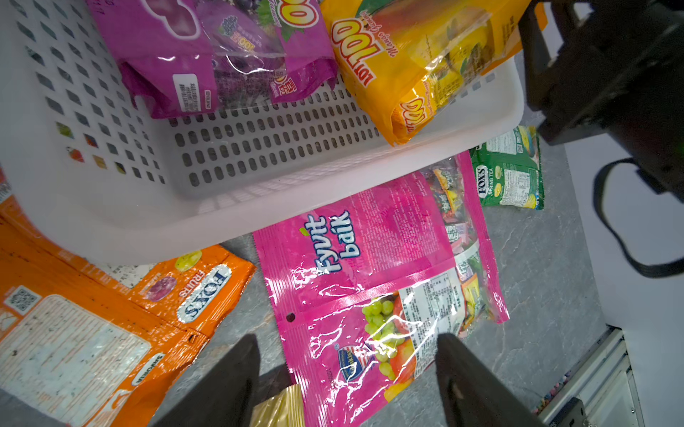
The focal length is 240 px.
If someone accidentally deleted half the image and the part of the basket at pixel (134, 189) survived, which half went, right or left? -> Right.
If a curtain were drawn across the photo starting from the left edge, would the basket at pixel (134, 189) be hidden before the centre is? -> Yes.
